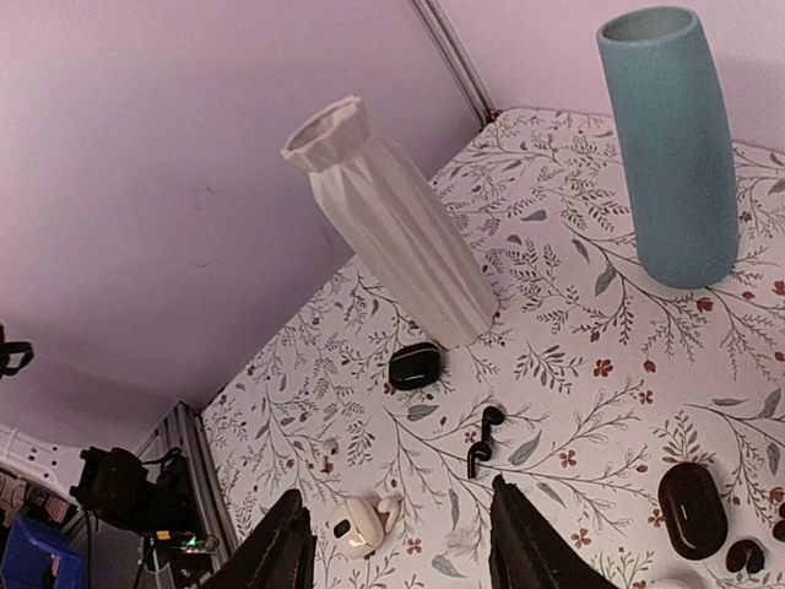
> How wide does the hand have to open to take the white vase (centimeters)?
The span of the white vase from edge to edge is 7.5 cm.
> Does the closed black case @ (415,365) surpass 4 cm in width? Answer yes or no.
Yes
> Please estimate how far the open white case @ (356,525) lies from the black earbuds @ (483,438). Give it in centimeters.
A string stretched from the open white case @ (356,525) to the black earbuds would measure 12.8 cm.
